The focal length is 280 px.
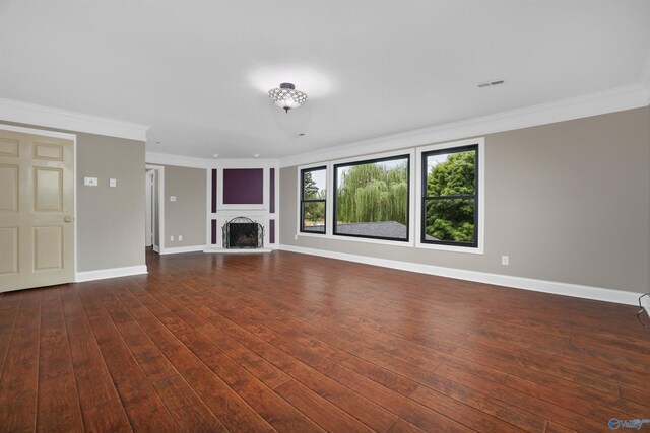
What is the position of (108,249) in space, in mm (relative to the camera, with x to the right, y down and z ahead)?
(-3295, 509, 4250)

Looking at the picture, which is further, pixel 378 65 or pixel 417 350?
pixel 378 65

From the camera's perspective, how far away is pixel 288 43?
227cm

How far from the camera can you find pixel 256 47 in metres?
2.32

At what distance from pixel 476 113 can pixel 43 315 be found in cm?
550

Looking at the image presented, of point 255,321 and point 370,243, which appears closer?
point 255,321

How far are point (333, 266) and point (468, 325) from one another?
9.66ft

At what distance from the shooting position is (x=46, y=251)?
12.3ft

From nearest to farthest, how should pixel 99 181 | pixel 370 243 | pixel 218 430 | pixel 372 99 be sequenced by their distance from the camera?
pixel 218 430 → pixel 372 99 → pixel 99 181 → pixel 370 243

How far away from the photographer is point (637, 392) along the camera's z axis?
5.29 feet

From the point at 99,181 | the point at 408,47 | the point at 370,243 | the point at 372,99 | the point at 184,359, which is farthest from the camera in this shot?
the point at 370,243

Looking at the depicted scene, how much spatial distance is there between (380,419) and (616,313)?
10.0 feet

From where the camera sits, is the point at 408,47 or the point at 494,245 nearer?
the point at 408,47

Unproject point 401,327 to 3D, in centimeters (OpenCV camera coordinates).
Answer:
(69, 99, 251)

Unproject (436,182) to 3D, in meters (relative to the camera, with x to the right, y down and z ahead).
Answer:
(1.84, -0.57, 4.62)

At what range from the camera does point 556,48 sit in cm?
233

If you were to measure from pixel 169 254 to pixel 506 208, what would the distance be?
6.81m

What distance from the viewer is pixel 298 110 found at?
3.81 m

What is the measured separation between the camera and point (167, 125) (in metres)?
4.43

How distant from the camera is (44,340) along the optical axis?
221 cm

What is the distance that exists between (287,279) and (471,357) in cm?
276

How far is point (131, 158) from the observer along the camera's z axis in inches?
175

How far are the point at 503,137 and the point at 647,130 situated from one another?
53.1 inches
